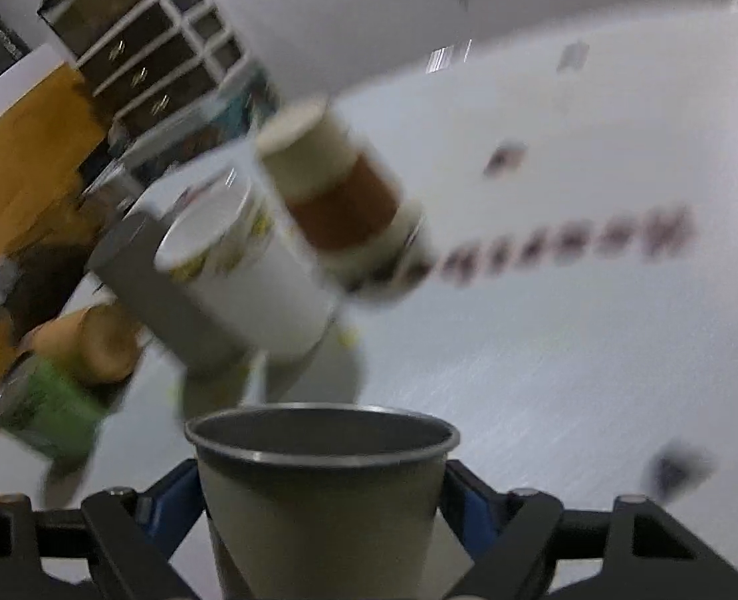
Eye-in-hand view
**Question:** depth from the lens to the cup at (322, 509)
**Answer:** 87 millimetres

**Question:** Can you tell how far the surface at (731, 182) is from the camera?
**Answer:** 232 millimetres

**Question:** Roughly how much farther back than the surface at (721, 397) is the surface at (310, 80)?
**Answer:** 1047 millimetres

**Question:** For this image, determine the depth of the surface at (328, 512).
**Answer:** 88 millimetres

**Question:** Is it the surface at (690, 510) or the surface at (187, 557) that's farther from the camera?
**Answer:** the surface at (187, 557)

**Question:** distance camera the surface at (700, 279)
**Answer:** 207 millimetres

